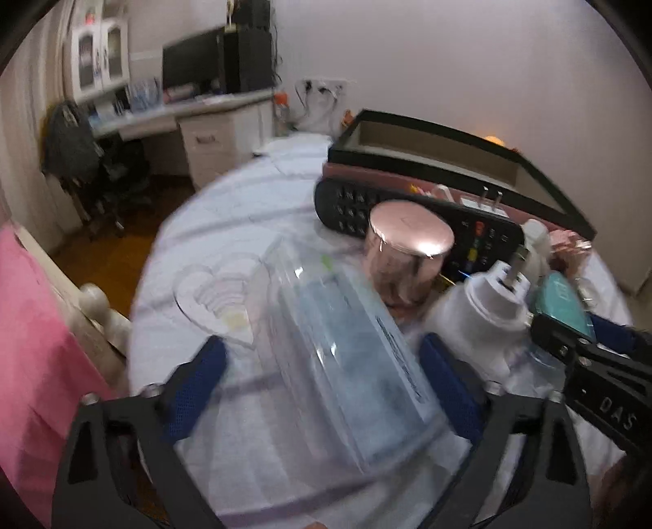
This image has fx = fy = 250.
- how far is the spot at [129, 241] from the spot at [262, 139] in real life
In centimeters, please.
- Just about 106.0 cm.
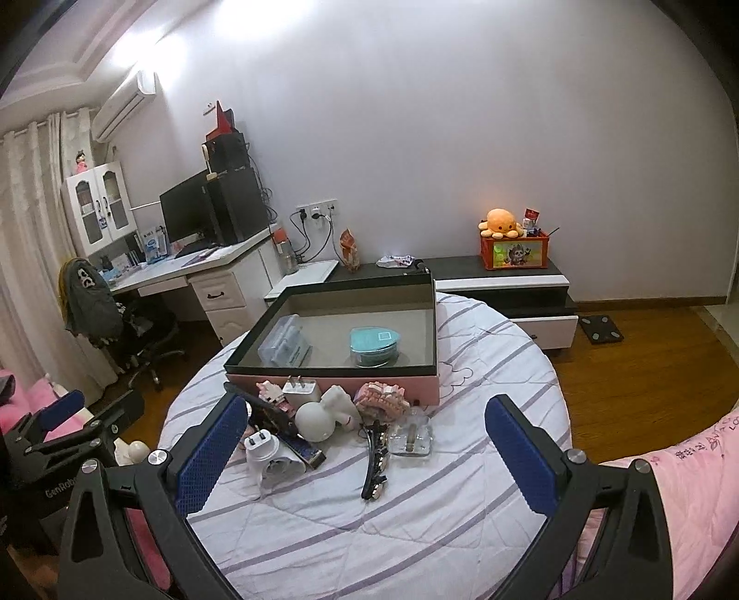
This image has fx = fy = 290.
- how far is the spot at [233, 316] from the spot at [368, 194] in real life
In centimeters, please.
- Just about 92.5 cm.
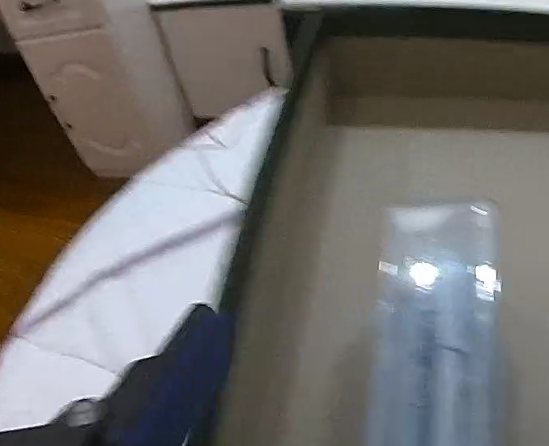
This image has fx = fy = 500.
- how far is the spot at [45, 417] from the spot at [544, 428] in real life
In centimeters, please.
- Just about 19.4 cm.
